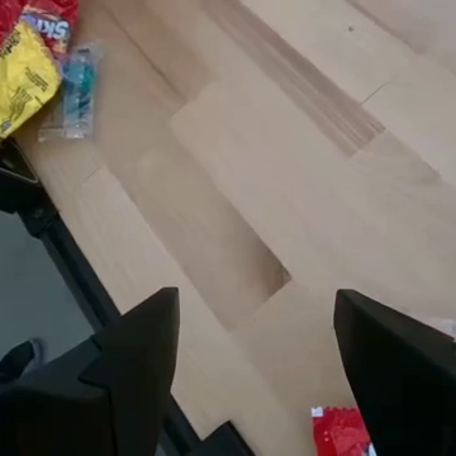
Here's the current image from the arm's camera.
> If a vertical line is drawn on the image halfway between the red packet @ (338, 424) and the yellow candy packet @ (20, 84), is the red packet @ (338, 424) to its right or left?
right
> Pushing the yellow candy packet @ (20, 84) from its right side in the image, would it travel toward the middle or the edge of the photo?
the edge
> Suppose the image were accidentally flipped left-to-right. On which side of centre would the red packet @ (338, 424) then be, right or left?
left
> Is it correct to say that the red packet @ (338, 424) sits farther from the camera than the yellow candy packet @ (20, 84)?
no
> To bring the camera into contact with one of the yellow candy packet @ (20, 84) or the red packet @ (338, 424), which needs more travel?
the yellow candy packet
